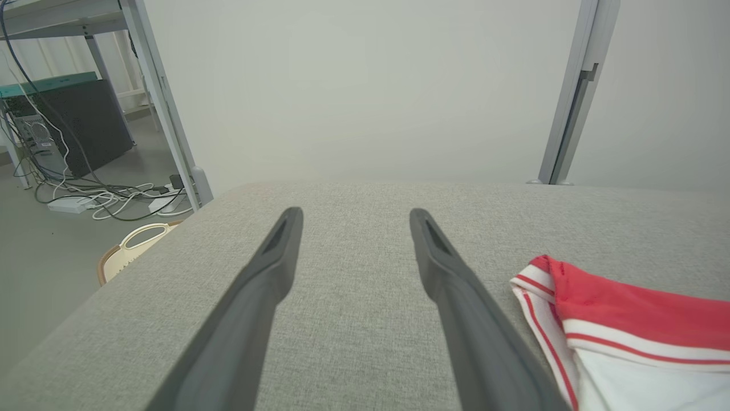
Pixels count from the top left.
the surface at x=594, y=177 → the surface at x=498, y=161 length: 23.2 cm
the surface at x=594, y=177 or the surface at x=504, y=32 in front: The surface at x=504, y=32
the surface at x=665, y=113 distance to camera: 56.1 cm
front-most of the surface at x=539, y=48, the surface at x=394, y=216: The surface at x=394, y=216
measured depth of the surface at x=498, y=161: 69.1 cm
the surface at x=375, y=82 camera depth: 65.9 cm
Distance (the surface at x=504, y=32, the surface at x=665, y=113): 39.0 cm
